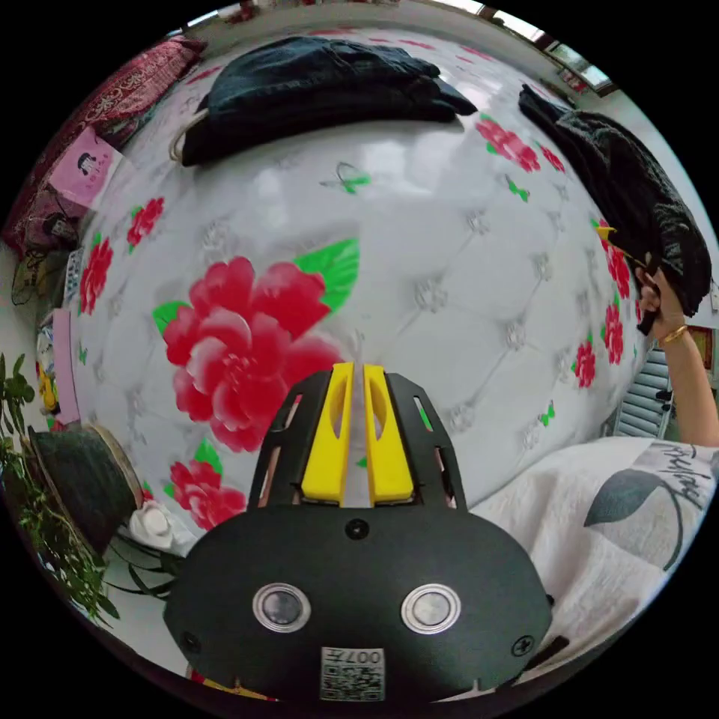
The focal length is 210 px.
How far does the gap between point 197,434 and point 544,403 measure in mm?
391

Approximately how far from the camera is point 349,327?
6.69 inches

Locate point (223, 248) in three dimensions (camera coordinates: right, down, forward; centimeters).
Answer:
(-12.9, -11.0, 15.3)

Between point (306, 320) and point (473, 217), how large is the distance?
7.82 inches

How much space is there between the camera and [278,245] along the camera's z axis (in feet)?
0.52

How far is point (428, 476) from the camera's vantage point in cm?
6.4

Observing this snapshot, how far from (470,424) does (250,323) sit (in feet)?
0.74

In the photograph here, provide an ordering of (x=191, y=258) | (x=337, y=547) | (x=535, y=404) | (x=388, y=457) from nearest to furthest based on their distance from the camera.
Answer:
(x=337, y=547) < (x=388, y=457) < (x=191, y=258) < (x=535, y=404)

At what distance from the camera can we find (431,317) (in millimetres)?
174

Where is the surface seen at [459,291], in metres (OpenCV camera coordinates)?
(0.089, -0.068, 0.174)

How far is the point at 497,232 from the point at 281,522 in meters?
0.28

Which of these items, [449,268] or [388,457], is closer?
[388,457]

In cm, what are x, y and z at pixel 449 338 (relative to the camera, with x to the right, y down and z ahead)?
(7.8, -2.5, 17.7)

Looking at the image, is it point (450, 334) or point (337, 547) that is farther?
point (450, 334)

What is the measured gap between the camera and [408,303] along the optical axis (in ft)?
0.56

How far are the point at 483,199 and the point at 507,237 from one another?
0.05 metres

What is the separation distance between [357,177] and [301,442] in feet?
0.75

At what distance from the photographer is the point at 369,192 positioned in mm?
159

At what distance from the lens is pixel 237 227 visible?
15.2cm

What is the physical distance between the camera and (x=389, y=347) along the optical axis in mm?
174

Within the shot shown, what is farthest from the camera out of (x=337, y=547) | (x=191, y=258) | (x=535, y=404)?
(x=535, y=404)

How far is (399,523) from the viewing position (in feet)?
0.15

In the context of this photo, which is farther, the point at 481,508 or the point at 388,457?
the point at 481,508
